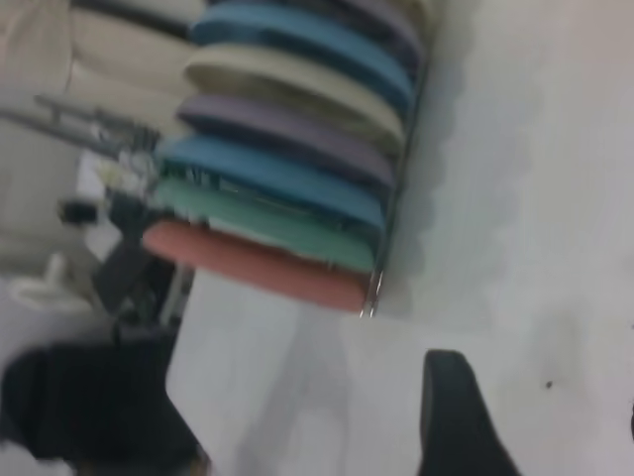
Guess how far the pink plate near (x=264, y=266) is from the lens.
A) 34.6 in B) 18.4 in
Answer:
B
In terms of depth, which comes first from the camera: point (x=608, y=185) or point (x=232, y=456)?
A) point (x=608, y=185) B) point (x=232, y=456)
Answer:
A
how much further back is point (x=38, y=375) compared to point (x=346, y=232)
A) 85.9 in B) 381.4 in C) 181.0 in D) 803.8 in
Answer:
A
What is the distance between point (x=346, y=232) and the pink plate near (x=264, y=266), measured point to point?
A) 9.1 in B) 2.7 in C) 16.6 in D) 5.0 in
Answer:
B
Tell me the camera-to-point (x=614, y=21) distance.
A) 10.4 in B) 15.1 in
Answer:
B
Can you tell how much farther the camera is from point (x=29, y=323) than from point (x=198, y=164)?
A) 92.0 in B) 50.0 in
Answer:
A
